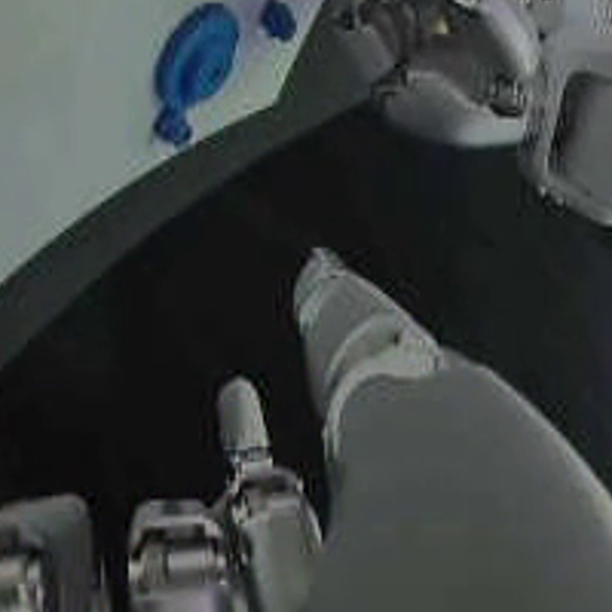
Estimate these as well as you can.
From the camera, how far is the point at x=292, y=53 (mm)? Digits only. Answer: 375
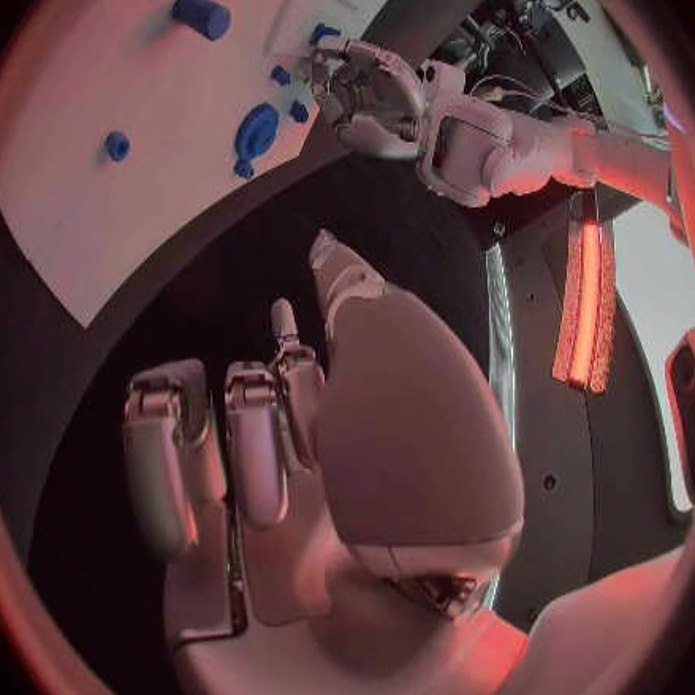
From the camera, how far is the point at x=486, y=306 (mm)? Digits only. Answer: 1955
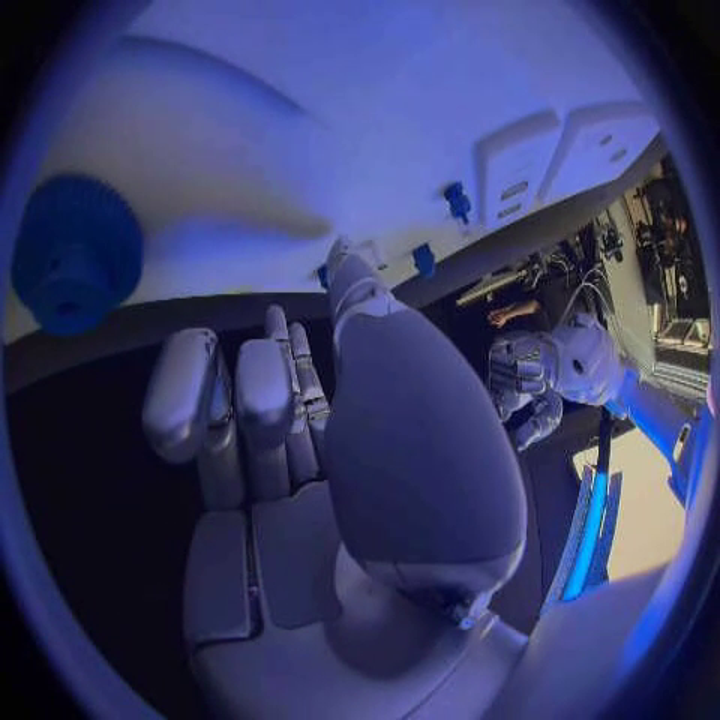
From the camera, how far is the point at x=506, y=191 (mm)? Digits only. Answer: 103
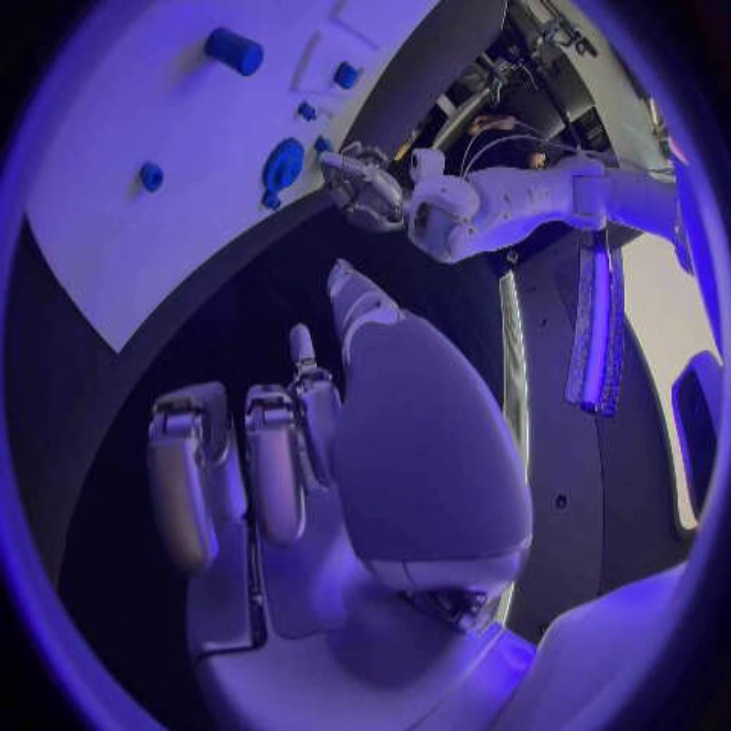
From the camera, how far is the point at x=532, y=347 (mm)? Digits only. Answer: 1610
